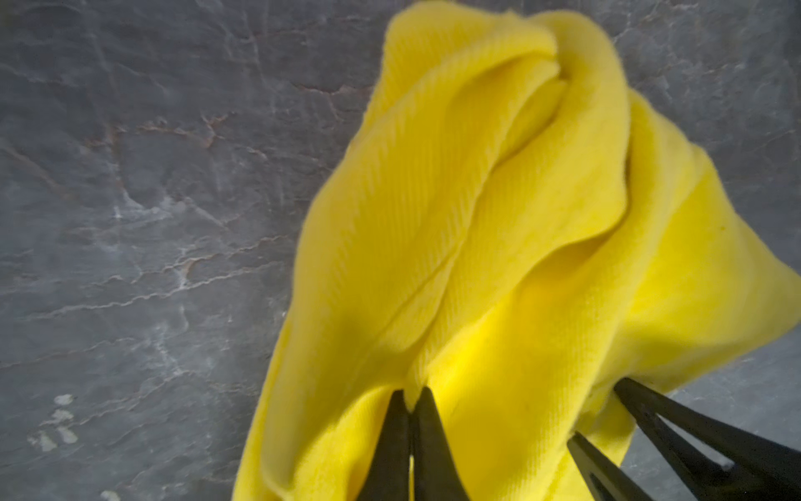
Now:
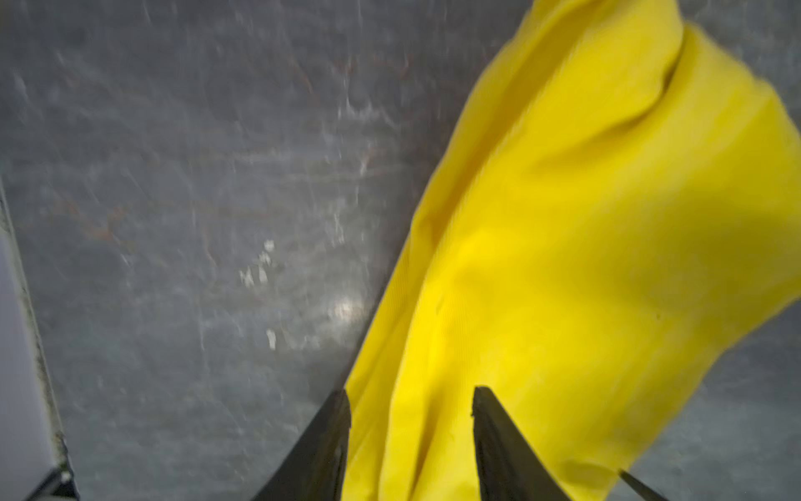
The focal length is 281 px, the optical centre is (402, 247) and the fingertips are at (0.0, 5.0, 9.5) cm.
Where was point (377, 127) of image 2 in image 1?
[188, 226]
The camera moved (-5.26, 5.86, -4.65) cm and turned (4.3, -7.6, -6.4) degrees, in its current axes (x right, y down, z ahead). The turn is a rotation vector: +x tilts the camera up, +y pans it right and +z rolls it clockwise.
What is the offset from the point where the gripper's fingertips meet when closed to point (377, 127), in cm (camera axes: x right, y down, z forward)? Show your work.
Match in image 1: (188, 226)
Lens distortion: small
With the camera's turn undone = (188, 226) rotated by (-4.3, 7.6, 6.4) degrees = (245, 228)
Shift in x = 245 - 377 = -132 px
Pixels from centre = 245 - 402 = -157 px
Depth = (focal length · move right - pixels from centre · move ahead) / shift = (281 · (-5.26) - (-157) · (-4.65)) / (-132) = (-1478.06 - 730.05) / (-132) = -2208.11 / (-132) = 16.7 cm
Right of the camera ≈ -1.5 cm
Down from the camera ≈ -6.6 cm
From the fingertips = (right, down, depth) - fingertips = (-1.5, -6.6, 16.7) - (0.0, 5.0, 9.5) = (-1.5, -11.6, 7.2) cm
Between the fingers? no
